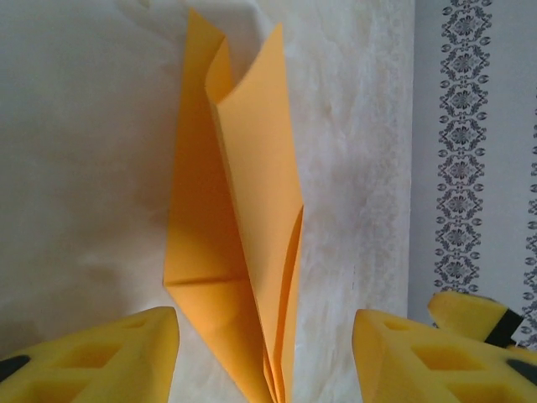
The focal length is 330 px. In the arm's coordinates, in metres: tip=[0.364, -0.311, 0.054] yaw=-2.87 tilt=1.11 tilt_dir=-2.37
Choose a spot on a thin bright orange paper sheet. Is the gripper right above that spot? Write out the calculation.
Thin bright orange paper sheet: pixel (232, 270)
Spot straight below the gripper: (174, 304)
Gap right in the image ≈ 0.032 m
Gap up in the image ≈ 0.006 m
Image right, in the arm's axes = (cos(yaw), sin(yaw)) = (cos(-2.87), sin(-2.87)) = (-0.963, -0.268)
Image up, in the arm's axes = (-sin(yaw), cos(yaw)) = (0.268, -0.963)
Move = gap right × image right + gap up × image up = 0.032 × (-0.963, -0.268) + 0.006 × (0.268, -0.963) = (-0.029, -0.014) m
Goal = tip + move = (0.364, -0.311) + (-0.029, -0.014) = (0.335, -0.325) m
Distance to move = √((-0.029)² + (-0.014)²) = 0.032 m
Lined up (within 0.02 m)? 0.032 ≥ 0.02, so no
